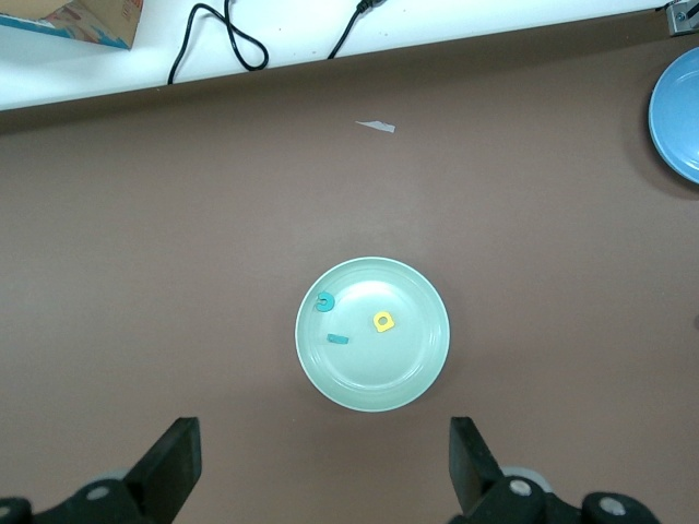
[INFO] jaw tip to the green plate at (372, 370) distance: 40.3 cm
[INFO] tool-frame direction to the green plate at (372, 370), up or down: down
